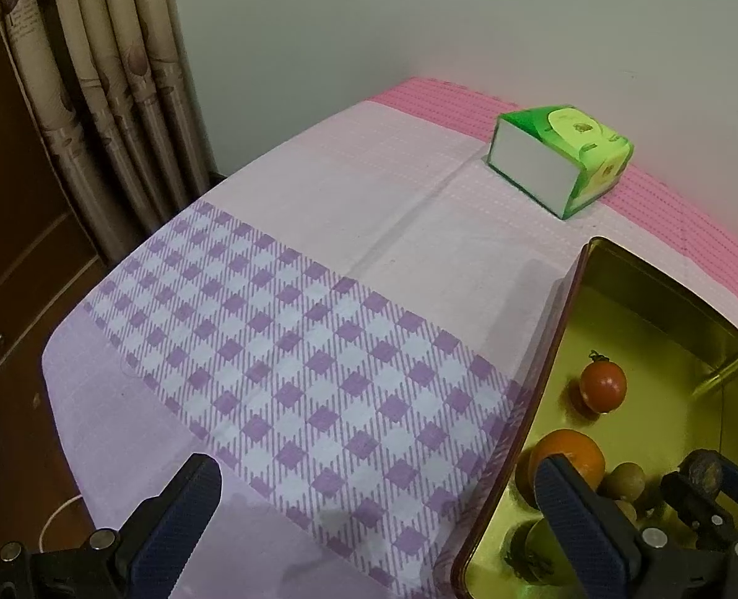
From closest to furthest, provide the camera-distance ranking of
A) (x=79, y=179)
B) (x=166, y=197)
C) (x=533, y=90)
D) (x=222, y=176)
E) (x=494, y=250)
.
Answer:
1. (x=494, y=250)
2. (x=533, y=90)
3. (x=79, y=179)
4. (x=166, y=197)
5. (x=222, y=176)

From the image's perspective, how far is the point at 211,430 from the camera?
0.620 ft

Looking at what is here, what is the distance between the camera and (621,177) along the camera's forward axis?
0.37 metres

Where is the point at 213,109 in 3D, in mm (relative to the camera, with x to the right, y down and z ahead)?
(-403, -512, 859)

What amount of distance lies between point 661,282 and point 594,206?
142 mm

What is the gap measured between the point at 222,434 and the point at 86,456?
0.317 ft

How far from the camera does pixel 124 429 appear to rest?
0.606ft

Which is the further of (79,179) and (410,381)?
(79,179)

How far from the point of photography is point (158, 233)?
0.939 feet

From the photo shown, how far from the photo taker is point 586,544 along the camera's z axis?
6.5cm

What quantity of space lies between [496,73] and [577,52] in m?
0.12

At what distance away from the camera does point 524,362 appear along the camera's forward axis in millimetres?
218

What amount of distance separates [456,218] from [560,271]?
0.299 ft

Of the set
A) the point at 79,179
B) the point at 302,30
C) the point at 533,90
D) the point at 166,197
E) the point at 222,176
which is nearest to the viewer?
the point at 533,90

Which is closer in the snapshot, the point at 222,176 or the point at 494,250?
the point at 494,250

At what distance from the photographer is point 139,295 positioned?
9.74 inches

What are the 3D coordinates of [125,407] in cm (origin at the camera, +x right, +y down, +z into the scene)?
(-15.1, 6.1, 19.4)

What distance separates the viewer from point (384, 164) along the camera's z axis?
34.0 centimetres

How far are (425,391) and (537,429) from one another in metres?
0.07

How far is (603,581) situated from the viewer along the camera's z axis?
0.174 ft

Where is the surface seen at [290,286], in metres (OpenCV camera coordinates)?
(-0.052, -0.009, 0.250)

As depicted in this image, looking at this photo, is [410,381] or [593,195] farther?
[593,195]

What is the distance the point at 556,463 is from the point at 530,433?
0.11m
